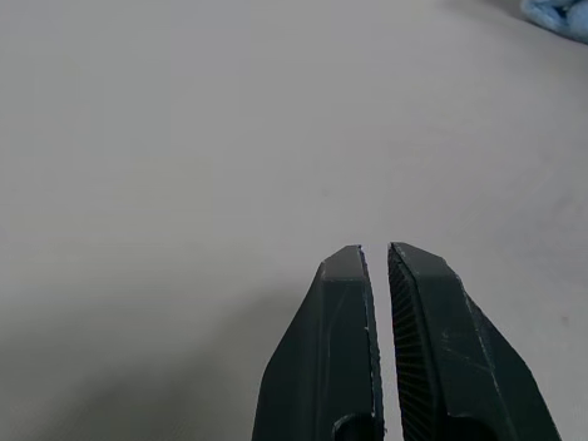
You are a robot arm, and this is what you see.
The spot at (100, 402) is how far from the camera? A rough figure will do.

107 mm.

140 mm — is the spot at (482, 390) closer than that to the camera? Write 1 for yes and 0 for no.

1

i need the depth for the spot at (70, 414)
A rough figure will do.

105 mm.

